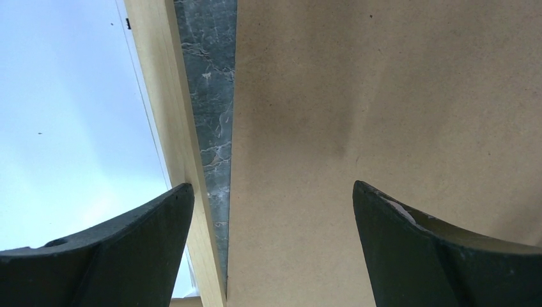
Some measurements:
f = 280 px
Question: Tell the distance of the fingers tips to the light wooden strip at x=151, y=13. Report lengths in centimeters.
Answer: 9.7 cm.

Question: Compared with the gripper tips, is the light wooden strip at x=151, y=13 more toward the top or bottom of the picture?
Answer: Top.

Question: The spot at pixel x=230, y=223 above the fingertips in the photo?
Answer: No.

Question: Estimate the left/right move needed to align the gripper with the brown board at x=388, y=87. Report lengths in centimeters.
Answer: Right 6.2 cm.

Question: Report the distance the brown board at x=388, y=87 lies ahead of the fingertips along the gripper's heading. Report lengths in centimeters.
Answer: 3.9 cm.

